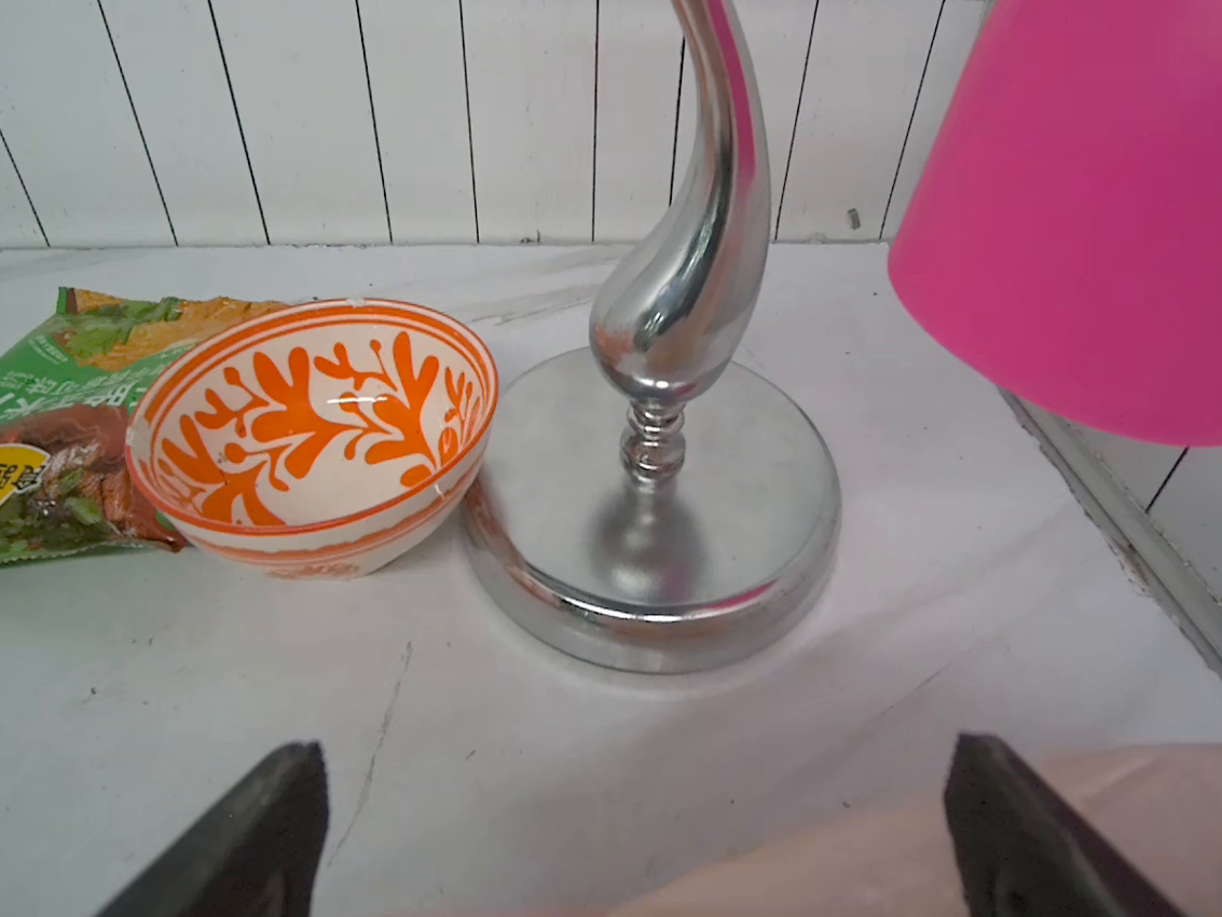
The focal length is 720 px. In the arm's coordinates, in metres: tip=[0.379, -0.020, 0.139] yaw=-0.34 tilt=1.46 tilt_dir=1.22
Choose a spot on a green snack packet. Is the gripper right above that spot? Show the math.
Green snack packet: pixel (2, 483)
Where the gripper would land: below the image
Offset right in the image ≈ -0.212 m
Offset up in the image ≈ 0.134 m
Image right, in the arm's axes = (cos(yaw), sin(yaw)) = (cos(-0.34), sin(-0.34)) = (0.943, -0.333)
Image up, in the arm's axes = (-sin(yaw), cos(yaw)) = (0.333, 0.943)
Move = offset right × image right + offset up × image up = -0.212 × (0.943, -0.333) + 0.134 × (0.333, 0.943) = (-0.155, 0.197) m
Target = tip + move = (0.379, -0.020) + (-0.155, 0.197) = (0.224, 0.177) m
Length of the move = √((-0.155)² + 0.197²) = 0.251 m
Lined up (within 0.02 m)? 0.251 ≥ 0.02, so no
